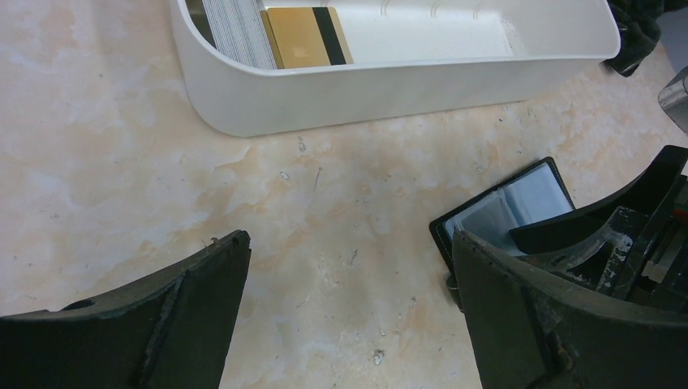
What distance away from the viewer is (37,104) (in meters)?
0.18

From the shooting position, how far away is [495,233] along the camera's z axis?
273 mm

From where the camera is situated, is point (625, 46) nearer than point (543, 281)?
No

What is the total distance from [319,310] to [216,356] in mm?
103

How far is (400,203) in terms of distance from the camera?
10.06 inches

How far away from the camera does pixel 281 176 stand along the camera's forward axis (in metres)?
0.22

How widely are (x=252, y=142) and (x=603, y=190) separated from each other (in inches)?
14.15

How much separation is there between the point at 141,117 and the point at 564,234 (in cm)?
27.1

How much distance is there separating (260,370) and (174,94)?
167 mm

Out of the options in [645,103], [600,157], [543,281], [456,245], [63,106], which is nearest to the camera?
[543,281]

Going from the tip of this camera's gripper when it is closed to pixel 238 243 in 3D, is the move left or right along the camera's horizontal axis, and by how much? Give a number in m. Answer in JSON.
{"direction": "left", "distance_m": 0.042}

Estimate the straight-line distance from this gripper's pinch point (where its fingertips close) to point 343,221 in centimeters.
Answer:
8.4

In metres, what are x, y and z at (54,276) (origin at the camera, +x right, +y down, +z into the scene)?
(-0.140, 0.039, 0.165)

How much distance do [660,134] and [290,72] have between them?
519 millimetres

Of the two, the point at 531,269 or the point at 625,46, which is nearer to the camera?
the point at 531,269

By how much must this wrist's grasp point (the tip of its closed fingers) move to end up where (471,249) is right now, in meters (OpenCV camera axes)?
(0.045, 0.001, -0.021)

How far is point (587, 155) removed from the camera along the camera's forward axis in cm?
36.8

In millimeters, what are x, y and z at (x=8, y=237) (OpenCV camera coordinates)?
(-159, 20, 161)

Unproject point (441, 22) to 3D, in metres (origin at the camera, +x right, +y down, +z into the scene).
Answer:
(0.084, -0.158, 0.319)

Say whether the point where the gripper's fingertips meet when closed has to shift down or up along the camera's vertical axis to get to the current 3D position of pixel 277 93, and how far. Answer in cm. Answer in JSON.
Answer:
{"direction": "up", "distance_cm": 6.7}

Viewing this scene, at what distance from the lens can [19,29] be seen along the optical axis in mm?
183

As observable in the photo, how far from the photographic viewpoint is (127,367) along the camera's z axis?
69 mm

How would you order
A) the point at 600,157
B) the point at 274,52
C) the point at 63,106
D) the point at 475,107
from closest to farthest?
the point at 63,106 < the point at 274,52 < the point at 475,107 < the point at 600,157

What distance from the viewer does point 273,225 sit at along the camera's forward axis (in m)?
0.21

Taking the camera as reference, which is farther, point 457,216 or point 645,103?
point 645,103

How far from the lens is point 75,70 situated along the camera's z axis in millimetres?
189

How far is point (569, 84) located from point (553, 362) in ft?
1.32
